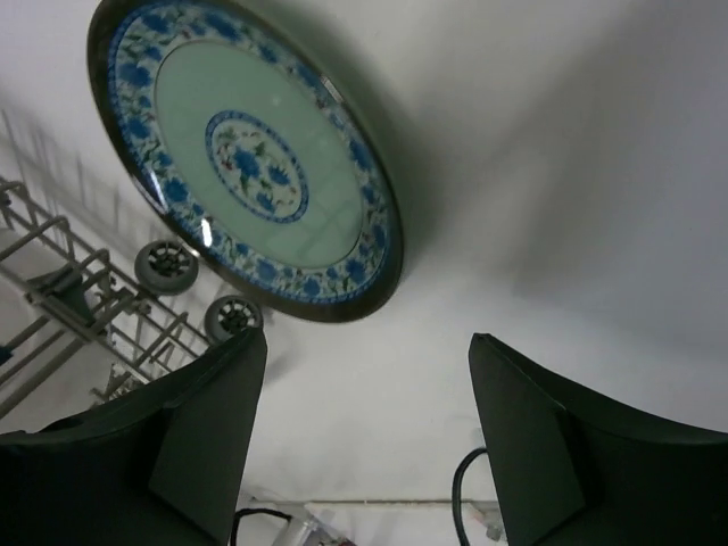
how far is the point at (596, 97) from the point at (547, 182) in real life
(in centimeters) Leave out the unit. 2.7
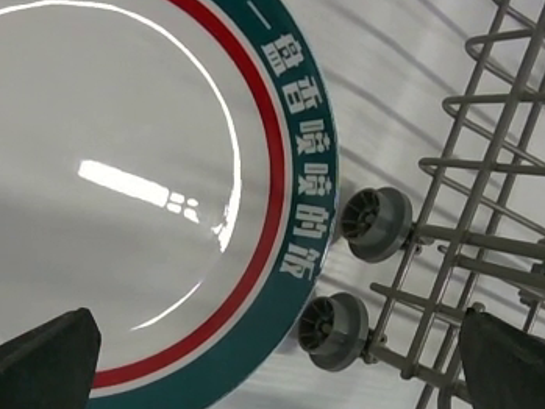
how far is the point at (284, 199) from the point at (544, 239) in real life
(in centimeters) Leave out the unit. 19.3
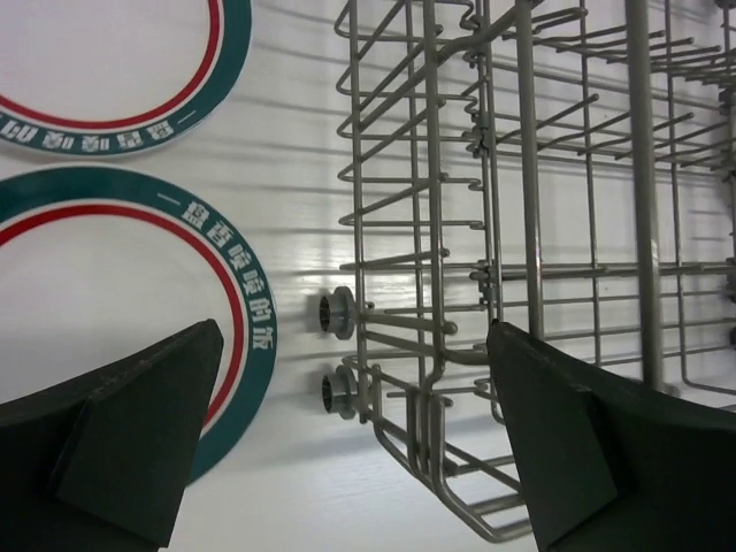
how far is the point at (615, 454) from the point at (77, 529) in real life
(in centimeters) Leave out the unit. 9.3
